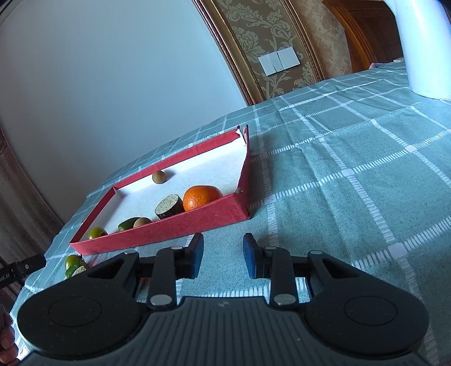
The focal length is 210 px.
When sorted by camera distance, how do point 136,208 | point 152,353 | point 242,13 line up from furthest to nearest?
point 242,13 > point 136,208 > point 152,353

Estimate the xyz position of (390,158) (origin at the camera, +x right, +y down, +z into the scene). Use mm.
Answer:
(178, -31, 170)

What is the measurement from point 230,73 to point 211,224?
31.36 inches

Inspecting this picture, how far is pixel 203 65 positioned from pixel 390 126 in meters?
0.781

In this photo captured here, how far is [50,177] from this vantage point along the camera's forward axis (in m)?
0.876

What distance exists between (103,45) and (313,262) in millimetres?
1068

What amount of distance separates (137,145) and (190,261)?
0.920m

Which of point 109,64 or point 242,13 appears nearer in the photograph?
point 242,13

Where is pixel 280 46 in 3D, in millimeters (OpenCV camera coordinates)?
(240, -597, 719)

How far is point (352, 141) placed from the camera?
0.753ft

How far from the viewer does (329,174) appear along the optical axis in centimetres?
20.1

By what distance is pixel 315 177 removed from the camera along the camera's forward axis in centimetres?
21.0

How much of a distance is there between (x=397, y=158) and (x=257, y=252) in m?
0.190

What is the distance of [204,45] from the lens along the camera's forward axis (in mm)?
739

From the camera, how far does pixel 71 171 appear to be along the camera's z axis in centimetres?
89.7

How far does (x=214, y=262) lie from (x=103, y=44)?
1016 millimetres

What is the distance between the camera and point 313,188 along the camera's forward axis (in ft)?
0.645

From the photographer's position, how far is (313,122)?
323 mm

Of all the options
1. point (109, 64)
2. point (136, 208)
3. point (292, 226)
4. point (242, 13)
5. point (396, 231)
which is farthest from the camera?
point (109, 64)

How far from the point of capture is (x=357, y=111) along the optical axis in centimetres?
28.7

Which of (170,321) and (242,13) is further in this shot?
(242,13)

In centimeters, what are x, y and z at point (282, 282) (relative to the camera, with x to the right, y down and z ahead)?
(2.1, 3.3, 6.6)

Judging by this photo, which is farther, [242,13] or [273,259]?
[242,13]
